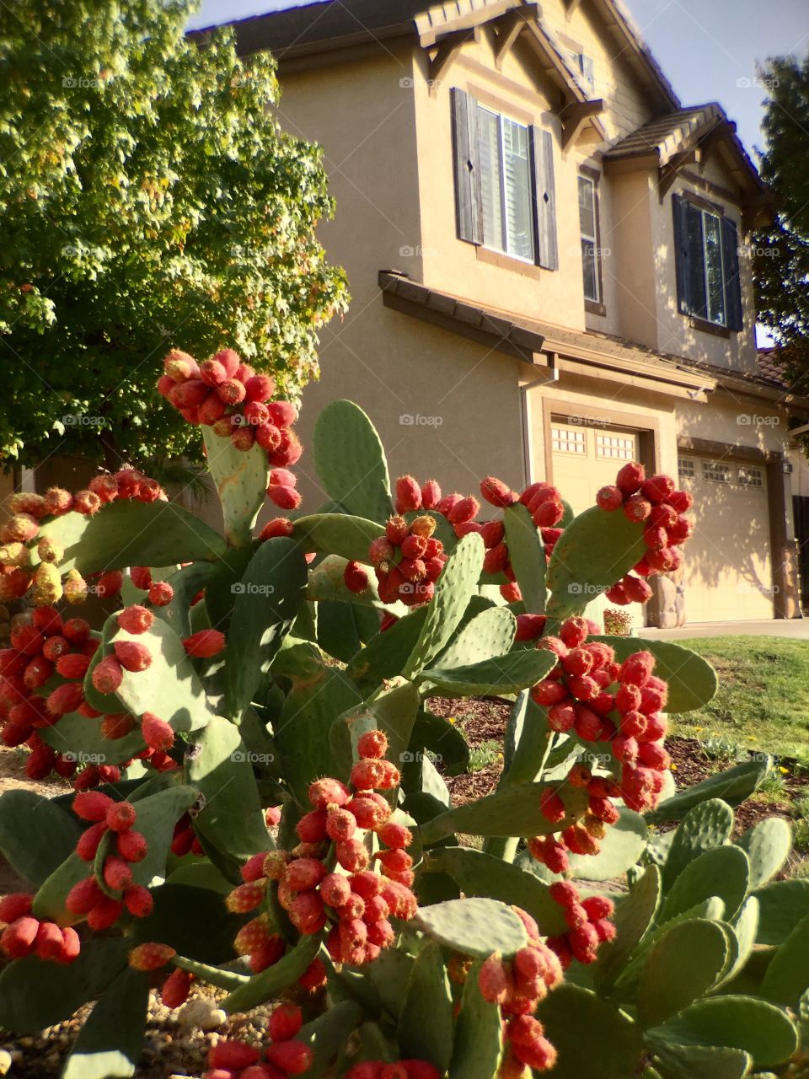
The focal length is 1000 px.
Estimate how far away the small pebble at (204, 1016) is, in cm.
301.2
